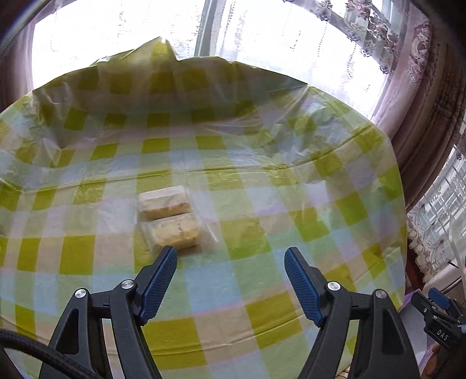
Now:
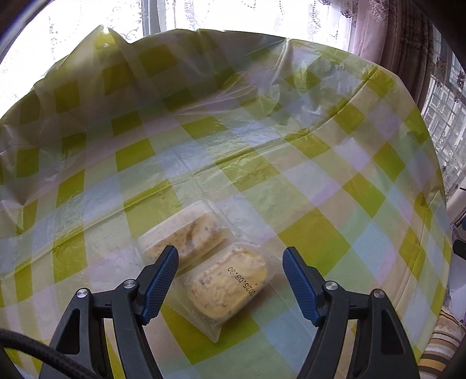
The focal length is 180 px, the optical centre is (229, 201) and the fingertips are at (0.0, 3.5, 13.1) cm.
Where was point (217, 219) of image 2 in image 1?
[186, 197]
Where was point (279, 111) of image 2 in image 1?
[271, 145]
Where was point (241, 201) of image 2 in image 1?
[208, 195]
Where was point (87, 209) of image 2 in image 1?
[113, 169]
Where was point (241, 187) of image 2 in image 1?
[212, 188]
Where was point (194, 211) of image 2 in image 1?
[176, 190]
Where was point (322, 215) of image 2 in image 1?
[259, 223]
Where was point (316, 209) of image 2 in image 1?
[256, 218]
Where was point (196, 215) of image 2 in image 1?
[175, 192]
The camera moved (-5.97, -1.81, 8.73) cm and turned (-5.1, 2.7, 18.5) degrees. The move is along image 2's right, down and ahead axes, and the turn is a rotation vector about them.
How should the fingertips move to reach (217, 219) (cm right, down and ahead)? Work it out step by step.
In image 1: (186, 197)
Lens distortion: small
Without the rotation = (186, 197) rotated by (5.1, -2.7, -18.5) degrees = (175, 197)
Parallax in x = 175 - 217 = -42 px
Pixels from centre = 175 - 229 = -54 px
Depth = (focal length * move right - pixels from centre * move ahead) / parallax = (180 * (-5.97) - (-54) * 8.73) / (-42) = (-1074.6 - (-471.42)) / (-42) = -603.18 / (-42) = 14.4 cm
Right of the camera = (x - centre x) * depth / focal length = (217 - 229) * 14.4 / 180 = -1.0 cm
Down from the camera = (y - centre y) * depth / focal length = (219 - 201) * 14.4 / 180 = 1.4 cm
Offset = (right, down, depth) - fingertips = (-1.0, 1.4, 14.4) - (0.0, 3.5, 13.1) = (-1.0, -2.1, 1.3) cm
If I closed now, would that point be between the fingertips? no
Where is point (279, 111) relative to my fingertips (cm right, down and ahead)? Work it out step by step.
In image 1: (271, 145)
Lens distortion: too large to triangulate
Estimated depth ~ 27.3 cm
Right of the camera ~ 8.5 cm
Down from the camera ~ -15.6 cm
Offset = (right, down, depth) - fingertips = (8.5, -15.6, 27.3) - (0.0, 3.5, 13.1) = (8.5, -19.1, 14.2) cm
If I closed now, would that point be between the fingertips? no
